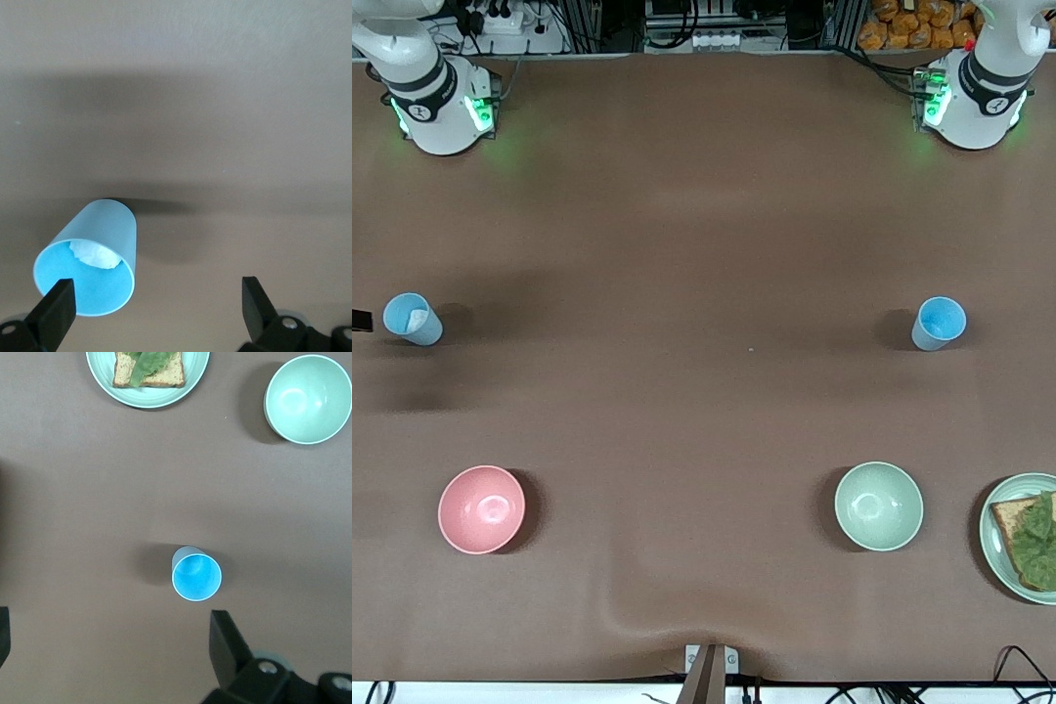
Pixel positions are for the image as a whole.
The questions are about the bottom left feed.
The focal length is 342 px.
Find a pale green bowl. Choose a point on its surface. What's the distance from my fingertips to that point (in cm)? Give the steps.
Where the fingertips would meet: pixel (110, 628), depth ≈ 16.4 cm
Pale green bowl: pixel (308, 398), depth ≈ 56.0 cm
Forward = object depth - fingertip depth = 56.0 - 16.4 = 39.6 cm
Right of the fingertips ≈ 30.4 cm
Down from the fingertips ≈ -23.0 cm
Total distance = √(forward² + right² + down²) = √(39.6² + 30.4² + (-23.0)²) = 55.0 cm
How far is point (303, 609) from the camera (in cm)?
62.3
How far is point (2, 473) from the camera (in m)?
0.591
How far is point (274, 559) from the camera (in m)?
0.611
